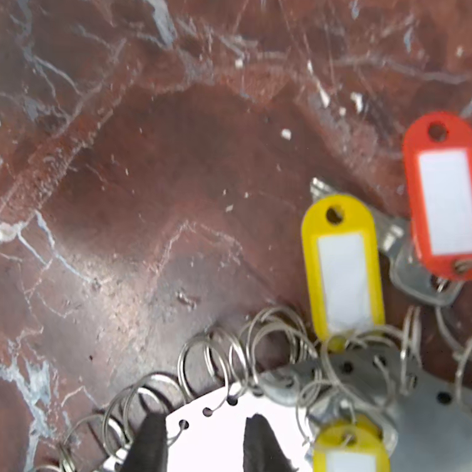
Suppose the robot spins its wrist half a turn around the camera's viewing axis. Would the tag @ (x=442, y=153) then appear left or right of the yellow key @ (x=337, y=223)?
left
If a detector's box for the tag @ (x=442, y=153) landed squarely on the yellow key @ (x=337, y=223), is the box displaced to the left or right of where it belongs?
left
